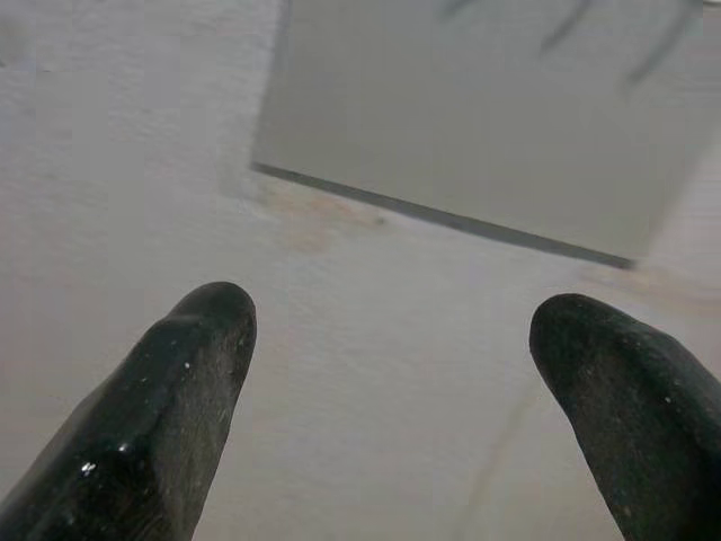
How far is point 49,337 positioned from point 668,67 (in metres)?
0.482

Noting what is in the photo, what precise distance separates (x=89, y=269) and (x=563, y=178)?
1.140 feet

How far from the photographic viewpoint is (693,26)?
292 millimetres

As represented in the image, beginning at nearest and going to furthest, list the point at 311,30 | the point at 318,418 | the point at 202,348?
the point at 202,348 < the point at 311,30 < the point at 318,418

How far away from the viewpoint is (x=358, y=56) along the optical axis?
0.933 ft

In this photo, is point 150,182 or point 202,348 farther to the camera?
point 150,182

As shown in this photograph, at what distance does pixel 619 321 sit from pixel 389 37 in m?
0.253

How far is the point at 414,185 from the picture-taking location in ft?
1.056

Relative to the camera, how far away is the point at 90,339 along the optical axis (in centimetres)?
35.2

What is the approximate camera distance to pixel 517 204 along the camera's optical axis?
0.334m

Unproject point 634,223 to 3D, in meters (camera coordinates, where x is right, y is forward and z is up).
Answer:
(0.207, 0.350, 0.035)

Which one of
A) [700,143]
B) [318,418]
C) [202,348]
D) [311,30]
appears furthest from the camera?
[318,418]

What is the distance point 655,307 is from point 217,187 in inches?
14.35

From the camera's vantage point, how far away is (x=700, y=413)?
0.201 ft

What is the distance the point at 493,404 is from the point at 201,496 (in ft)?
1.247

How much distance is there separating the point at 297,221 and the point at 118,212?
0.400ft

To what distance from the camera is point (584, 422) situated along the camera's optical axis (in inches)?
3.28

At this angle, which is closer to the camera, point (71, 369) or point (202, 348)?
point (202, 348)

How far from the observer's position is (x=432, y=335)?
1.243ft

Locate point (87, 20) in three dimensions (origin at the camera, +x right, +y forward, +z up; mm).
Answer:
(-162, 265, 145)

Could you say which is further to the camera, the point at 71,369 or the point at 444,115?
the point at 71,369

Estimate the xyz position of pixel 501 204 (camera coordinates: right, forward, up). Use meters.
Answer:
(0.100, 0.334, 0.047)

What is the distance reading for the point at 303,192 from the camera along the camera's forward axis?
0.318m
